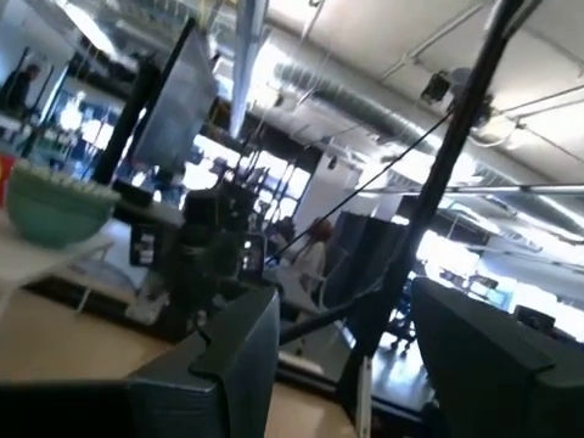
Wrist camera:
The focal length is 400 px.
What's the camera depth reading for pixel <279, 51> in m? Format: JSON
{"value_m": 4.39}
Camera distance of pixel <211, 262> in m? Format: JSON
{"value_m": 0.49}
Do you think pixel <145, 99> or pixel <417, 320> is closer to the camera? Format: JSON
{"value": "pixel <417, 320>"}
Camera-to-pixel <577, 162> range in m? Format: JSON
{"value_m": 4.09}
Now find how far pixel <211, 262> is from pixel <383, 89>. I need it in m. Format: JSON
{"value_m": 4.32}
